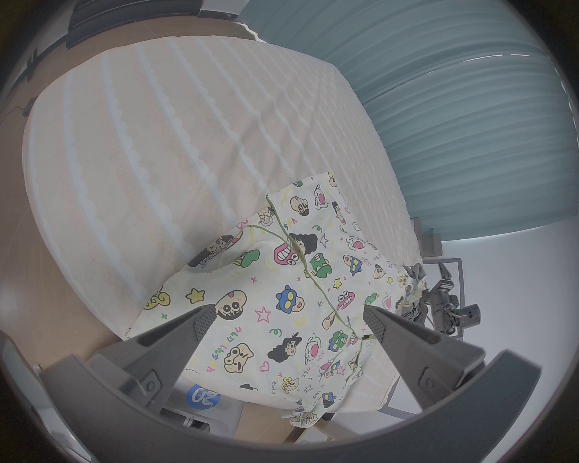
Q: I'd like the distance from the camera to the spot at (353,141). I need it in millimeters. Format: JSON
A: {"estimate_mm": 571}
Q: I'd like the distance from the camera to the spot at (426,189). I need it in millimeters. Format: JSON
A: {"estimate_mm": 1169}
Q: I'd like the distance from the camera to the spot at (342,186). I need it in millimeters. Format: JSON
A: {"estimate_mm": 435}
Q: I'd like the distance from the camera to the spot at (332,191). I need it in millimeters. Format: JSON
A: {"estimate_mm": 376}
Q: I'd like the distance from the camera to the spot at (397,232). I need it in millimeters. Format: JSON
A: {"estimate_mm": 798}
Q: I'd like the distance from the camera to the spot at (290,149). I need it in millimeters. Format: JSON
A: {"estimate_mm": 313}
